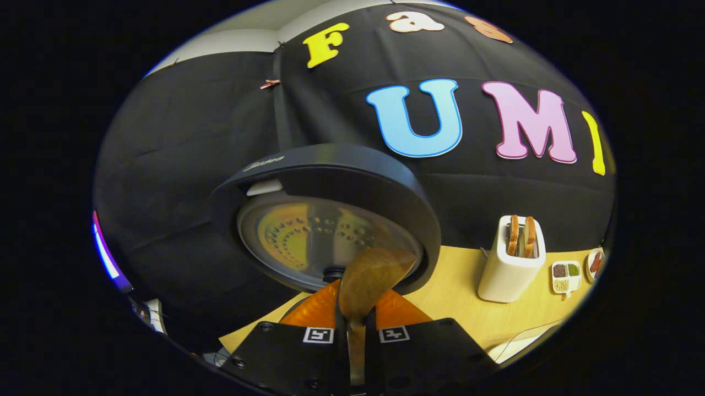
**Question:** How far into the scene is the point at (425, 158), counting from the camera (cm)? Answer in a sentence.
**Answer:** From the lens, the point at (425, 158) is about 54.6 cm away.

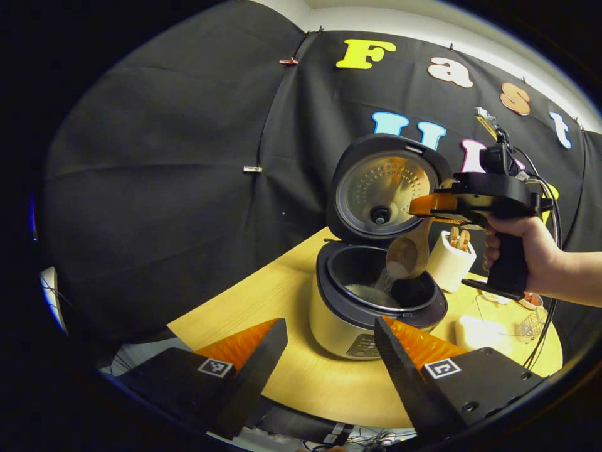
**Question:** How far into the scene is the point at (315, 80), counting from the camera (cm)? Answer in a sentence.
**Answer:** From the lens, the point at (315, 80) is about 74.6 cm away.

